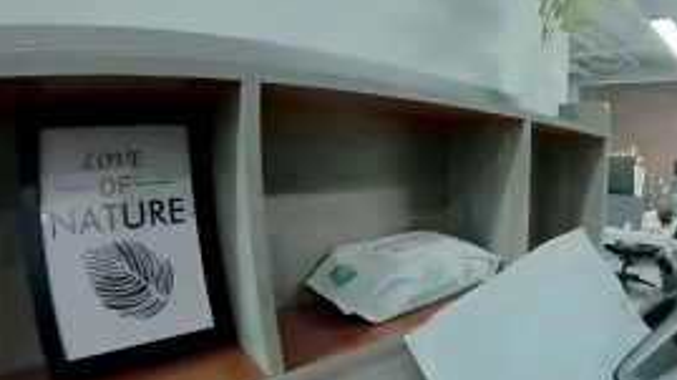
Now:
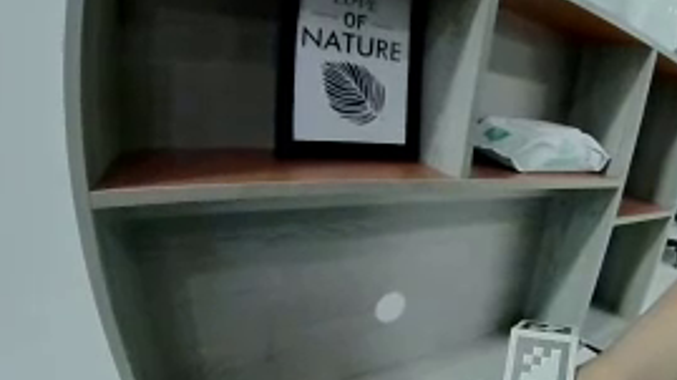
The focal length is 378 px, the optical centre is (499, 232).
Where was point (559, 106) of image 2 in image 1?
[434, 207]
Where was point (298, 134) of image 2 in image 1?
[71, 353]
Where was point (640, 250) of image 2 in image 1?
hidden
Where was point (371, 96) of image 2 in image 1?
[154, 278]
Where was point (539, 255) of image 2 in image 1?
hidden
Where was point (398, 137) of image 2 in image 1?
[203, 319]
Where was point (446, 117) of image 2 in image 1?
[245, 292]
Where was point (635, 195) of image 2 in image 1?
hidden
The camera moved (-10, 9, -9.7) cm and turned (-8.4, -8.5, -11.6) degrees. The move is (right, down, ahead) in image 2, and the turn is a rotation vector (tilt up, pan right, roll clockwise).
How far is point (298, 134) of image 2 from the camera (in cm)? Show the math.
Same point in image 1: (71, 353)
Lens distortion: too large to triangulate
Estimated depth: about 33.1 cm
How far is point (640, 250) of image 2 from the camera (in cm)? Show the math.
Same point in image 1: hidden, so can't triangulate
Estimated depth: about 84.0 cm
